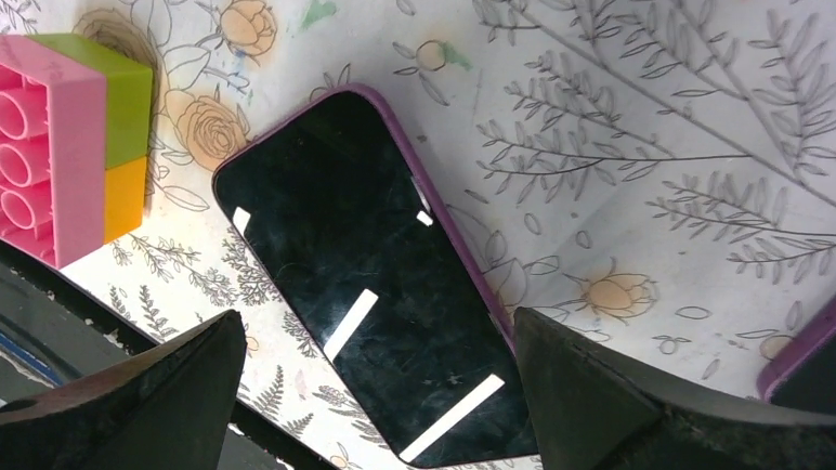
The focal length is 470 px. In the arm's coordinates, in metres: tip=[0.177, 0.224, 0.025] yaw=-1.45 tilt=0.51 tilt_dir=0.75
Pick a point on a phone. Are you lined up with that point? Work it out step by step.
Phone: at (330, 201)
Where the gripper would land: (391, 297)
Offset right in the image ≈ -0.020 m
Offset up in the image ≈ 0.033 m
Image right, in the arm's axes = (cos(yaw), sin(yaw)) = (cos(-1.45), sin(-1.45)) = (0.121, -0.993)
Image up, in the arm's axes = (-sin(yaw), cos(yaw)) = (0.993, 0.121)
Move = offset right × image right + offset up × image up = -0.020 × (0.121, -0.993) + 0.033 × (0.993, 0.121) = (0.030, 0.024) m
Target = tip + move = (0.177, 0.224) + (0.030, 0.024) = (0.207, 0.248) m
Length of the move = √(0.030² + 0.024²) = 0.038 m
Lined up (within 0.02 m)? 0.038 ≥ 0.02, so no
